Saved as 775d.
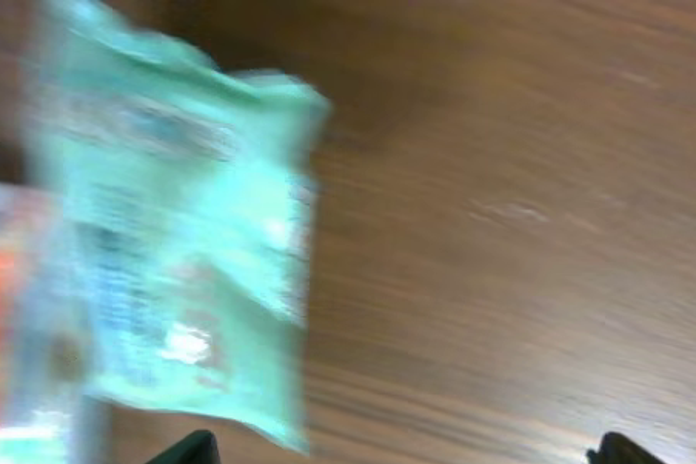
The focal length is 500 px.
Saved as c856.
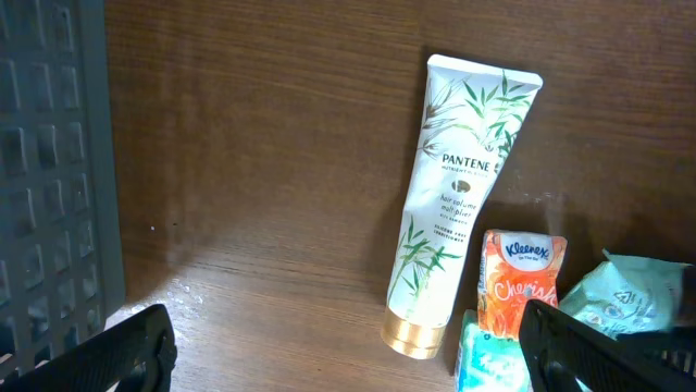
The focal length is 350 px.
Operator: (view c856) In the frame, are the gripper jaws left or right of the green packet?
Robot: left
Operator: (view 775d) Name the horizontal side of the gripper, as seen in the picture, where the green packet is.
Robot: left
